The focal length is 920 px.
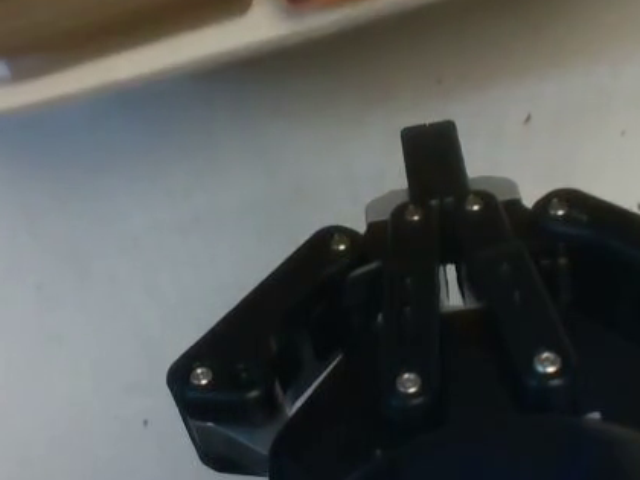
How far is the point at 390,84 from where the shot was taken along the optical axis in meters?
0.402

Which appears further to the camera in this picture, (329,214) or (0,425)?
(0,425)

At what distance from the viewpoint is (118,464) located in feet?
1.460

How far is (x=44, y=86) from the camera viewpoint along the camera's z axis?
338mm

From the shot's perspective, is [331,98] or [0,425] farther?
[0,425]

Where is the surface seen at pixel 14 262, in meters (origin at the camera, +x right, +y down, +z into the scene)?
(-0.145, 0.011, 0.440)

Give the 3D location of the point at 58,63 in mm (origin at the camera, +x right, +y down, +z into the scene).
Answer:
(-93, -63, 337)

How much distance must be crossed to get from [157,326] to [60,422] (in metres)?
0.071

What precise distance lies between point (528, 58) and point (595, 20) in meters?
0.029

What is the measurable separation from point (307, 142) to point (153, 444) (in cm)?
16.2

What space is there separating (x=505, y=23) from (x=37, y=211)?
225mm

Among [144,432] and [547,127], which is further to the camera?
[144,432]

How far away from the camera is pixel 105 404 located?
44.2cm

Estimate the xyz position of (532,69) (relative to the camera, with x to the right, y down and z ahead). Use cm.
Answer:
(8.8, -7.0, 39.2)

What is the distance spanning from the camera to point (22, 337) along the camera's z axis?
444 mm

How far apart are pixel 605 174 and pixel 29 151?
0.256 m

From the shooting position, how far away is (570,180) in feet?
1.296

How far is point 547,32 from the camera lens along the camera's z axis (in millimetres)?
389

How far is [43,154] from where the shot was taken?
0.431m

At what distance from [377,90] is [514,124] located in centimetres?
6.0

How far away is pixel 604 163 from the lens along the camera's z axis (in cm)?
39.1
